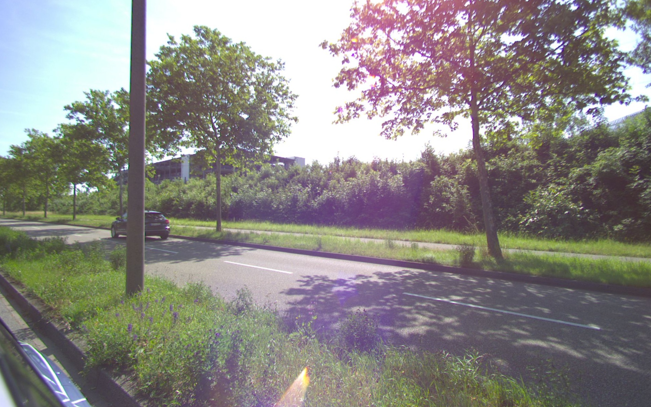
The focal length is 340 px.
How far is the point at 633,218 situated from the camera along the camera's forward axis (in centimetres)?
1581

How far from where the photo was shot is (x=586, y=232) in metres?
17.2

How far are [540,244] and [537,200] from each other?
6974 millimetres

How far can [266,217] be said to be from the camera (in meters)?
33.7

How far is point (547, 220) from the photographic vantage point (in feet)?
57.0

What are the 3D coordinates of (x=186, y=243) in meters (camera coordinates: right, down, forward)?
(-6.75, 1.88, 16.38)

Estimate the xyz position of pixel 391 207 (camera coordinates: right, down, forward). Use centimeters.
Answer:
(481, 31, 2476)

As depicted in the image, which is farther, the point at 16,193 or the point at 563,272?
the point at 16,193

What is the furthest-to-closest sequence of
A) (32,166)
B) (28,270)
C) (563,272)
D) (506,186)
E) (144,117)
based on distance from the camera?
(32,166) > (506,186) > (563,272) > (28,270) > (144,117)

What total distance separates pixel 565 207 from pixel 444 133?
9116 mm

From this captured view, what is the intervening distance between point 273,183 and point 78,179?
21.8m

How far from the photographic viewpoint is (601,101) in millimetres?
8570

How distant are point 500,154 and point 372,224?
10.8 m

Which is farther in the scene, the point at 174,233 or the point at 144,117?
the point at 174,233

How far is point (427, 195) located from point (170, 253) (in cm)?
1777

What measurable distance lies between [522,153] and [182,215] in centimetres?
3771

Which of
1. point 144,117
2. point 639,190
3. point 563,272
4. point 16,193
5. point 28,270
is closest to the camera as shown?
point 144,117

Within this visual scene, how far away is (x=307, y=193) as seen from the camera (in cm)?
2979

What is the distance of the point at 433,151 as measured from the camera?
94.1ft

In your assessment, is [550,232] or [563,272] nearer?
[563,272]

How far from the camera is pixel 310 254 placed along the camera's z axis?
39.7 ft

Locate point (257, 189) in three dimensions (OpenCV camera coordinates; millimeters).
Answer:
(-8248, -1659, 41003)

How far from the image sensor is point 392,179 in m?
27.0
